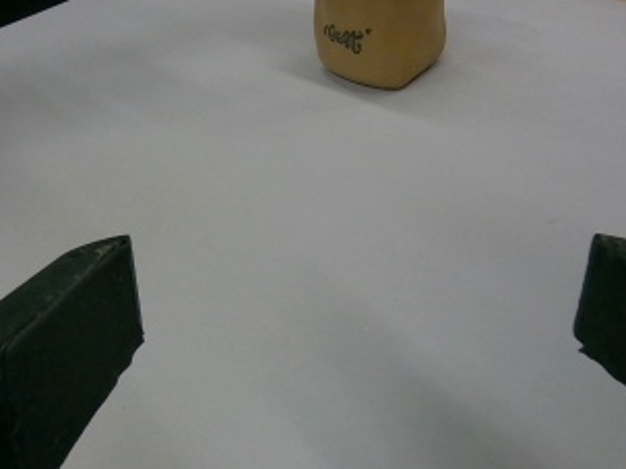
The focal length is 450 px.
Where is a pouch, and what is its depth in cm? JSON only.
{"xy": [379, 27], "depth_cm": 25.4}
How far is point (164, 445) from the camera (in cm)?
14.9
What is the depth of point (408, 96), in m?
0.274
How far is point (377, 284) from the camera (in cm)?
18.1
